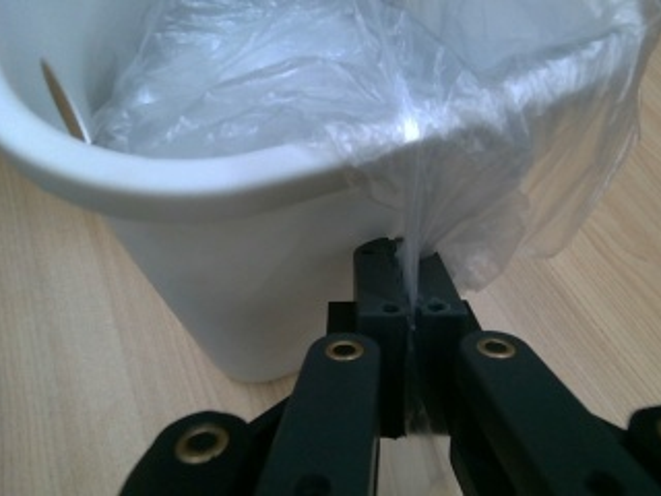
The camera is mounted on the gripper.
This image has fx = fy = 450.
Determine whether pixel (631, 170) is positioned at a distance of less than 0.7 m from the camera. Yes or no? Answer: Yes.
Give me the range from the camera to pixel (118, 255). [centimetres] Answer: ~22.6 cm.
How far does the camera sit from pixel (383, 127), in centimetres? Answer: ~7.4 cm.
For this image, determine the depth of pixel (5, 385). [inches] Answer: ~7.6 in.
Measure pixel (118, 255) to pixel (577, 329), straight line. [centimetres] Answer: ~23.4 cm.
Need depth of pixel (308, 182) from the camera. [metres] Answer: ~0.072 m.
